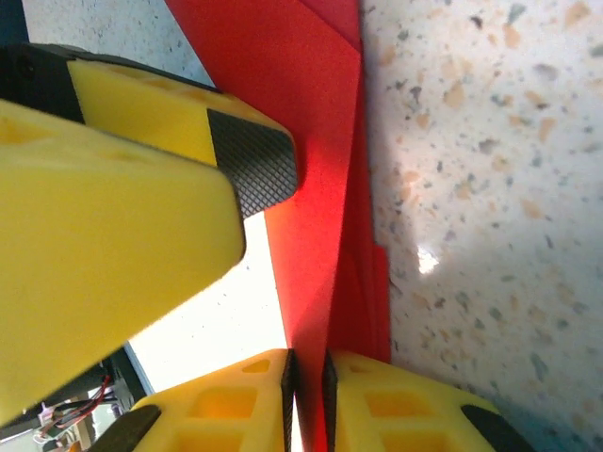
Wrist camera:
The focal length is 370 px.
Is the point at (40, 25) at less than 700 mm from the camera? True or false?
true

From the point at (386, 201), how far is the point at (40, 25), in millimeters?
about 455 mm

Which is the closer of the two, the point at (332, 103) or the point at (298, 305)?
the point at (332, 103)

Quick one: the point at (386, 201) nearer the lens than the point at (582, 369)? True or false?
false

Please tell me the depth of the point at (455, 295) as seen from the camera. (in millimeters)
about 69 mm

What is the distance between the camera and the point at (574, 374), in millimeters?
about 56 mm

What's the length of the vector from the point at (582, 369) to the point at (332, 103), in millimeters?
about 65 mm

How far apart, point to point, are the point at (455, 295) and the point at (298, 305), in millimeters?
about 43 mm

